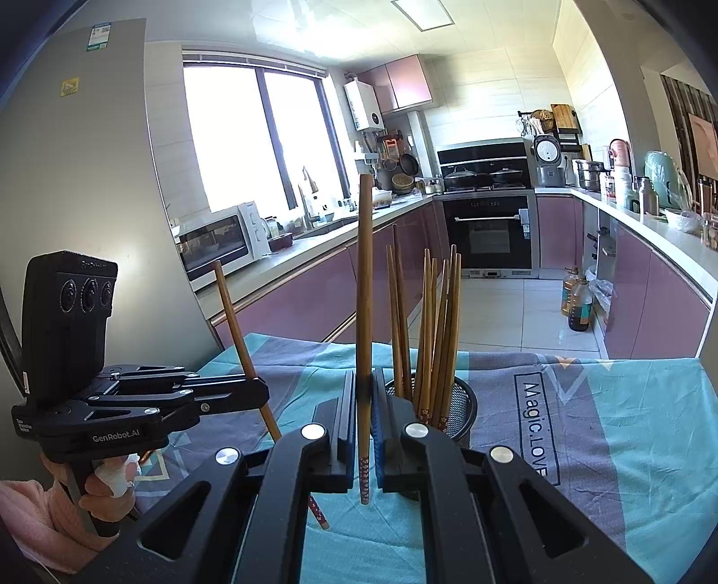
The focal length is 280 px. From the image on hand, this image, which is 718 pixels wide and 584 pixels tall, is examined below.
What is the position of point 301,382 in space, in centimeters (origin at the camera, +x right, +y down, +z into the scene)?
(-9.2, 11.1, 41.3)

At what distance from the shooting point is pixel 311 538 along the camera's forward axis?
19.1 centimetres

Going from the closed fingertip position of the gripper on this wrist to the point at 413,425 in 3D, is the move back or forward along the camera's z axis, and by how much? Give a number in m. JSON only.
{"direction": "back", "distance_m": 0.049}

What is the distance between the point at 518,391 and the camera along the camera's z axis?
0.953 feet

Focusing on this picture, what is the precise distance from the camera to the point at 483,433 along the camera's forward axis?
0.852 feet

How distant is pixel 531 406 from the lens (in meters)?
0.266

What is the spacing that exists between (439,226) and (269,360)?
2.215 meters

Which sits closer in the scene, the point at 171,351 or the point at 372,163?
the point at 171,351

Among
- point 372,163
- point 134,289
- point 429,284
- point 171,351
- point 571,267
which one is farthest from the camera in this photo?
point 372,163

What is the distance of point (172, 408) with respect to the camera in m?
0.107

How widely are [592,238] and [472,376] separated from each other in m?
1.867

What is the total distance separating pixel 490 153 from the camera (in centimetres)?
210.4

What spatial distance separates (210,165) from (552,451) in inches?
69.73

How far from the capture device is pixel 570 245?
1.771m

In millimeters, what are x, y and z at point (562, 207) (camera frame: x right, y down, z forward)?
(1618, -833, 1652)

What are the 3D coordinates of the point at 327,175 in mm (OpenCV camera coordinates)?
(-293, -1192, 2200)

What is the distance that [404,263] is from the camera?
1842 millimetres

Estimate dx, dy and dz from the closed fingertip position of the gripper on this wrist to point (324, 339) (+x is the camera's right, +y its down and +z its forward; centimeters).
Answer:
(-15.2, 8.1, 100.1)

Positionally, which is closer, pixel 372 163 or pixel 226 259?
pixel 226 259

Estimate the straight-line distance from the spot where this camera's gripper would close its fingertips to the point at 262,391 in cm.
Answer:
6.1

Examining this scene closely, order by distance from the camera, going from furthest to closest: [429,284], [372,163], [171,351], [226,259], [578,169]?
[372,163] → [578,169] → [226,259] → [171,351] → [429,284]

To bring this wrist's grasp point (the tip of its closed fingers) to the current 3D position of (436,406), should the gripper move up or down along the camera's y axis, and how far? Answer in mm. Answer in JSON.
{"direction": "down", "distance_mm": 45}

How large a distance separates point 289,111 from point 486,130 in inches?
73.46

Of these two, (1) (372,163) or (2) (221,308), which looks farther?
(1) (372,163)

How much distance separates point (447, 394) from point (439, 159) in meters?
2.830

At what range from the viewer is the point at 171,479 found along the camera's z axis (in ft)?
0.872

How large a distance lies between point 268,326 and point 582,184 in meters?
2.218
